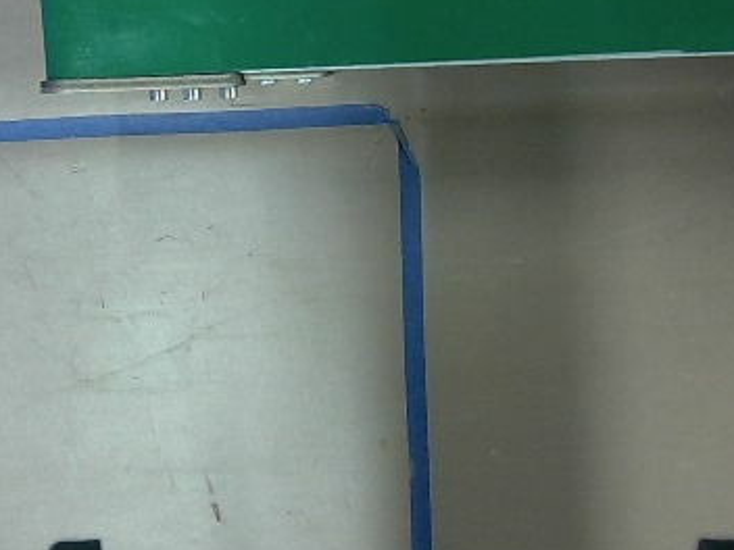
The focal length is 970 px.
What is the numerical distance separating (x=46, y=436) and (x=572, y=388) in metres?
0.26

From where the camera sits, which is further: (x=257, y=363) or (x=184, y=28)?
(x=257, y=363)

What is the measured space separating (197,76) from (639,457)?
287 millimetres

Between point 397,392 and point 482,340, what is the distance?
0.161 feet

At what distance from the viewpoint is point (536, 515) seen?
1.627 feet

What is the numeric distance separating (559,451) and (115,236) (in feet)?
0.79

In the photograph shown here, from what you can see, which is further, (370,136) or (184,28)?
(370,136)

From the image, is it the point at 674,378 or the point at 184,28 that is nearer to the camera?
the point at 184,28

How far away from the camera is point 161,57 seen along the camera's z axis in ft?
1.23

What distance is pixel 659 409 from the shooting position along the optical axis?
0.49m

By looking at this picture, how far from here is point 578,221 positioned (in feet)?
1.53

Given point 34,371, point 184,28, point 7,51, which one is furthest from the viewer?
point 34,371

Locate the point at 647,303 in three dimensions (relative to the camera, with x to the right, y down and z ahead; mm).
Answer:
(136, 13, 476)

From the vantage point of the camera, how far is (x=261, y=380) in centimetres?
47.7

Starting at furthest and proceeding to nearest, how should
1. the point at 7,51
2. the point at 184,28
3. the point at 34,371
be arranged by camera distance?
the point at 34,371 → the point at 7,51 → the point at 184,28

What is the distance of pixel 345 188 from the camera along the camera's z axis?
46.0 cm

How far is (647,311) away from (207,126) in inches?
9.07

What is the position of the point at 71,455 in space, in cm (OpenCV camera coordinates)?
(-14.6, 8.9, 48.1)

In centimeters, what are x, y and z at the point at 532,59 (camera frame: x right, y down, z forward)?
(6.6, -8.5, 38.0)

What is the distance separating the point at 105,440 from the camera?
48.0 cm

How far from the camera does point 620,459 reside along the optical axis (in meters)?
0.49

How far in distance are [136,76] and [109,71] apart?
1.1 centimetres

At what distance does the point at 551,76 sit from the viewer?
453 mm
